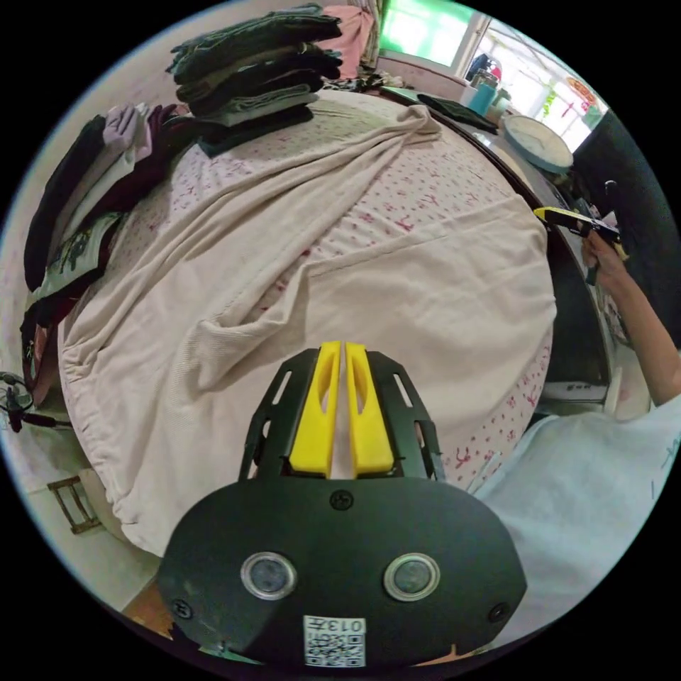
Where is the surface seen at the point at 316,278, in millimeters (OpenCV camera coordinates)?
(-26, -64, 181)

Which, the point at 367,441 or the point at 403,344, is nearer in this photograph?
the point at 367,441

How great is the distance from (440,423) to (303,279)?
0.189 metres

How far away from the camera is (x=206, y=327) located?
14.1 centimetres

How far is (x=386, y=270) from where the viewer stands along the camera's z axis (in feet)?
0.614

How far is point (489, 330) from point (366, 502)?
219mm

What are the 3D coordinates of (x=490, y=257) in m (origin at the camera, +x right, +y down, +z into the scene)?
(0.191, -0.115, 0.203)

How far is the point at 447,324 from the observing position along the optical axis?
0.183 metres

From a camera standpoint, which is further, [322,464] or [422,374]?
[422,374]

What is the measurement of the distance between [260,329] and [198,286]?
101mm

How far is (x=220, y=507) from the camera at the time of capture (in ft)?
0.130

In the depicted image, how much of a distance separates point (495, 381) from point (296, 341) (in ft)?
0.696

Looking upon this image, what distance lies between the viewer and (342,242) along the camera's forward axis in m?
0.191

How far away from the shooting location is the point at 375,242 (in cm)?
19.4

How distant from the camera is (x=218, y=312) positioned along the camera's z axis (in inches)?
5.88

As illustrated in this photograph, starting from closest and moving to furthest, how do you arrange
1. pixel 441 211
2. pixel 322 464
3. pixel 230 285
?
pixel 322 464 → pixel 230 285 → pixel 441 211

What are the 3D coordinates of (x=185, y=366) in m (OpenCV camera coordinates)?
(-0.137, 0.018, 0.139)

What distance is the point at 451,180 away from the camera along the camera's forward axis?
22.5 cm

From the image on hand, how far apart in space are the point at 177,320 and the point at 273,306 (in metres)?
0.110

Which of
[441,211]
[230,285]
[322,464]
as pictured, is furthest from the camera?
[441,211]

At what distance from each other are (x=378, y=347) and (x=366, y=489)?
135 millimetres

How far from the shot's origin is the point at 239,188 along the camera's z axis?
18.9 centimetres
